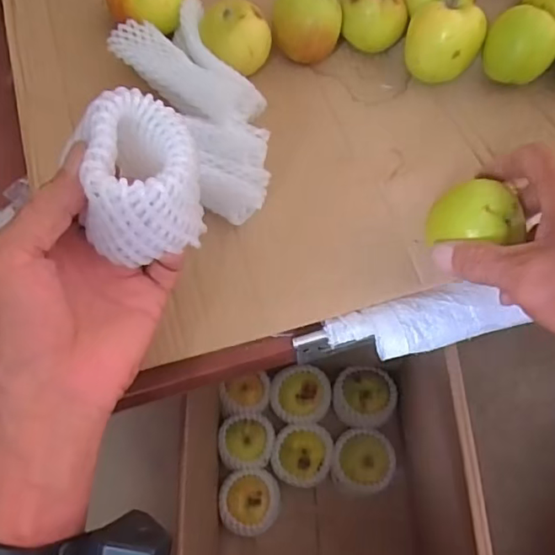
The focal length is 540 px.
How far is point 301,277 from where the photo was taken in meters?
0.39

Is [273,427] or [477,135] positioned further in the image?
[273,427]

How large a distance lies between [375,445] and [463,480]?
194 millimetres

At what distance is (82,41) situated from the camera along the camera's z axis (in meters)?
0.47

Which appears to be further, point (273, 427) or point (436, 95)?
point (273, 427)

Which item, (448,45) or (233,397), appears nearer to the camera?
(448,45)

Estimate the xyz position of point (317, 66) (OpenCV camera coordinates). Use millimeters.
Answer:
(35, -185, 478)

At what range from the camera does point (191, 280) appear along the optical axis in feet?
1.23

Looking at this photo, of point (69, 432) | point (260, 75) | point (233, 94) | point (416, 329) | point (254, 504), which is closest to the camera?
point (69, 432)

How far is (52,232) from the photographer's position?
25.0cm

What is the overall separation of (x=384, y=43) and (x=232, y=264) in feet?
0.80

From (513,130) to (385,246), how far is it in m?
0.15

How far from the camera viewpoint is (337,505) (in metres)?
0.70

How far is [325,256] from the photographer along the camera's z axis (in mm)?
393

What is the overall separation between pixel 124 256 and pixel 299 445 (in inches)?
19.68

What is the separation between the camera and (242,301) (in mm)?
376

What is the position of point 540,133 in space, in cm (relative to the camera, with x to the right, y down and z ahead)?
(20.7, -11.3, 42.9)

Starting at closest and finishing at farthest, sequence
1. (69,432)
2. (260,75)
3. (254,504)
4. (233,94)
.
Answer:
(69,432)
(233,94)
(260,75)
(254,504)

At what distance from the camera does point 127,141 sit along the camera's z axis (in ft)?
0.90

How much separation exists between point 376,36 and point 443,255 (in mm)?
235

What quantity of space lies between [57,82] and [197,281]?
21.9 cm

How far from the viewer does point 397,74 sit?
0.47 m

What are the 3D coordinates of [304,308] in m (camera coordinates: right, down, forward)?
(0.019, 0.022, 0.379)
